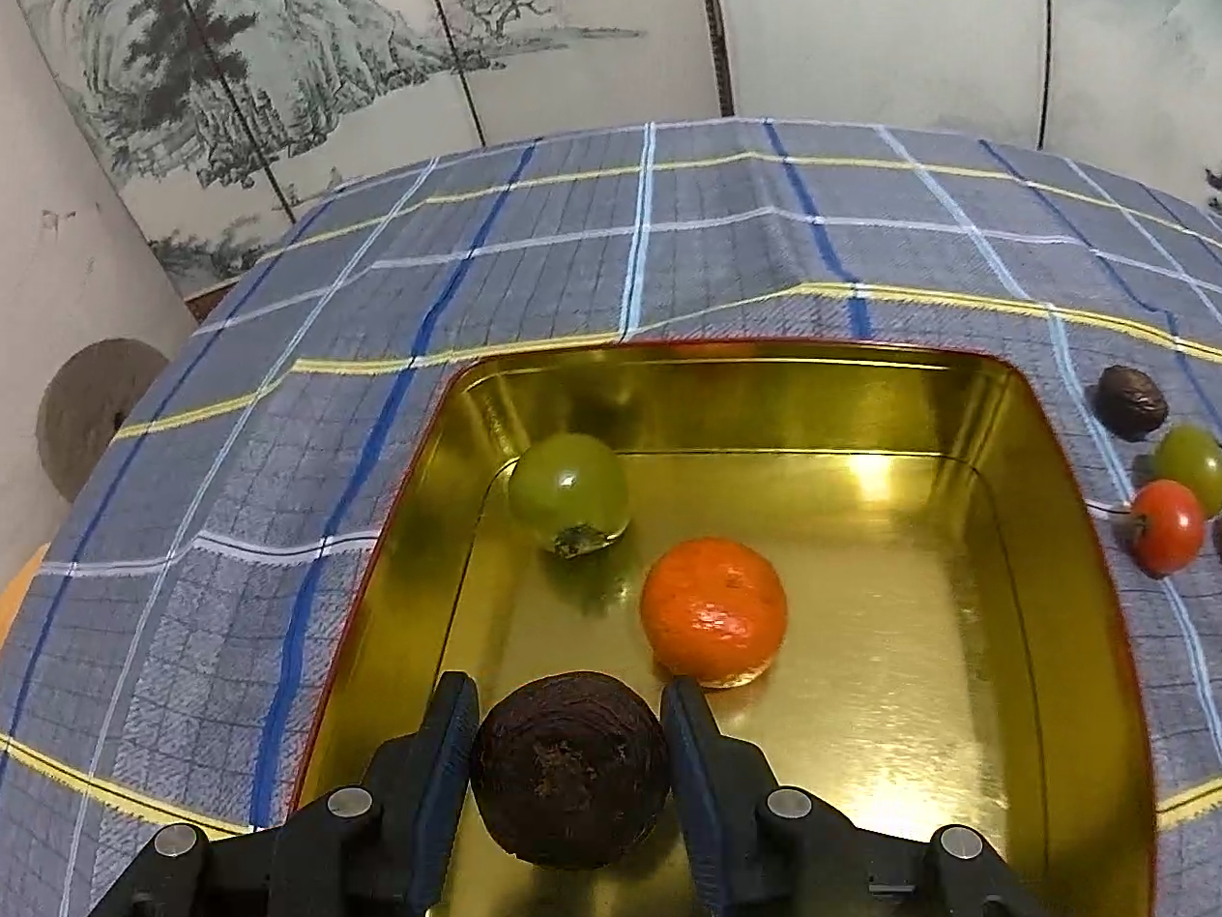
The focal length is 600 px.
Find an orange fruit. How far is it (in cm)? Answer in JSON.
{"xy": [711, 603], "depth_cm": 13.6}
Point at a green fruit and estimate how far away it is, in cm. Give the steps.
Position in the image: (566, 480)
Endpoints: (549, 437), (587, 552)
Apparent size = sqrt((587 - 549)^2 + (552 - 437)^2) = 121 px
Actual size ≈ 3.5 cm
Distance from the camera = focal length * actual size / apparent size = 600 * 3.5 / 121 = 17.4 cm
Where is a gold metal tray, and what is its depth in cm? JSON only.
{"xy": [952, 672], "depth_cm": 13.8}
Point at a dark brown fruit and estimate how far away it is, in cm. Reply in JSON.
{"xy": [571, 768], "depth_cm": 9.8}
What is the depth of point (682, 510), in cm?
18.8
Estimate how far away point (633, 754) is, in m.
0.102
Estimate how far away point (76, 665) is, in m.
0.212
